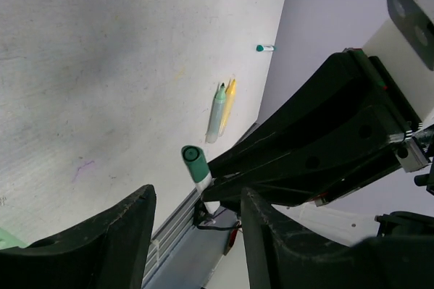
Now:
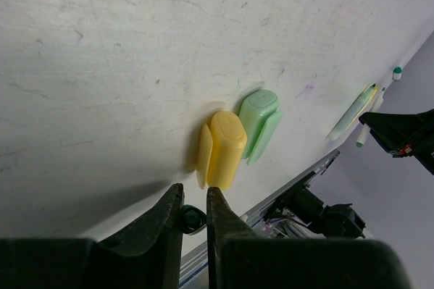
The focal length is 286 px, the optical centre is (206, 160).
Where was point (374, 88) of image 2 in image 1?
[225, 86]
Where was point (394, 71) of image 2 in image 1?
[257, 49]
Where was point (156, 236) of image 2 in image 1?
on the gripper
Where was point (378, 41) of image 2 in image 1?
[168, 74]
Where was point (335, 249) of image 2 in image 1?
on the gripper
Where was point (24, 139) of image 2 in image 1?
out of view
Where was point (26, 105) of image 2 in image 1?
out of view
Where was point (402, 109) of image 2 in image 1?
[294, 71]
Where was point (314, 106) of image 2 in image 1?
[125, 159]
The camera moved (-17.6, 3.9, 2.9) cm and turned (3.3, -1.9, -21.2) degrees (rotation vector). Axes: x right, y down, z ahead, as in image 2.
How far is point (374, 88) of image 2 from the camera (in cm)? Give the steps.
Match in image 1: (225, 86)
Lens distortion: small
Corrected for the turn = (225, 86) rotated by (-3.3, 1.9, 21.2) degrees = (256, 116)
Parallax in x = 256 − 374 = -118 px
Pixels from centre = 256 − 206 = 50 px
Depth = (focal length × move right − pixels from centre × move ahead) / parallax = (286 × (-17.6) − 50 × 2.9) / (-118) = (-5033.6 − 145) / (-118) = -5178.6 / (-118) = 43.9 cm
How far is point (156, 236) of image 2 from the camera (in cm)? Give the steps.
Match in image 1: it moves with the camera, so can't triangulate
Depth by eye ≈ 8.2 cm
